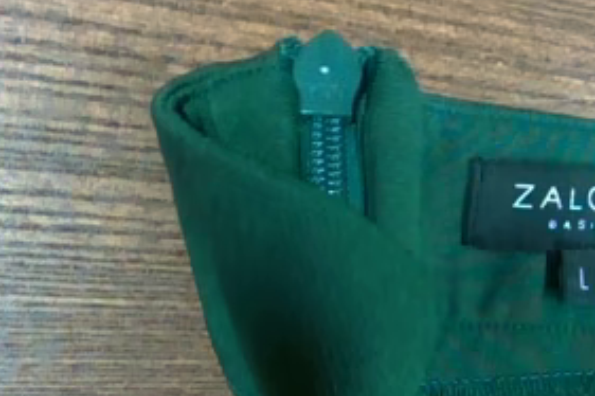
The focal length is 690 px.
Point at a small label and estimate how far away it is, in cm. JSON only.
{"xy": [543, 206], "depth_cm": 12.0}
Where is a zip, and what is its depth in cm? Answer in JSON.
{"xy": [327, 64], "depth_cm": 11.0}
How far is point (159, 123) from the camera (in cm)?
10.4
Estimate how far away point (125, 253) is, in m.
0.10
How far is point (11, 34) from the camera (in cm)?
10.0
